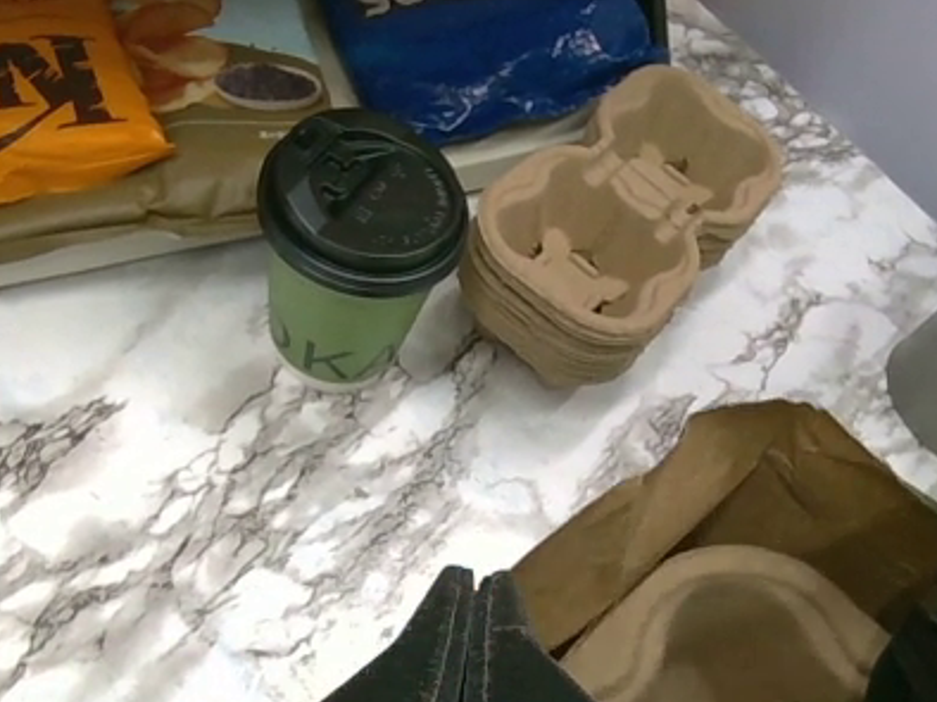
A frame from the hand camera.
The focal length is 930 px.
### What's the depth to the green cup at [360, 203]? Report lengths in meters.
0.381 m

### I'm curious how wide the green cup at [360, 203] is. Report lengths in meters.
0.078 m

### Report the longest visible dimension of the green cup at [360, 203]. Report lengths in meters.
0.116 m

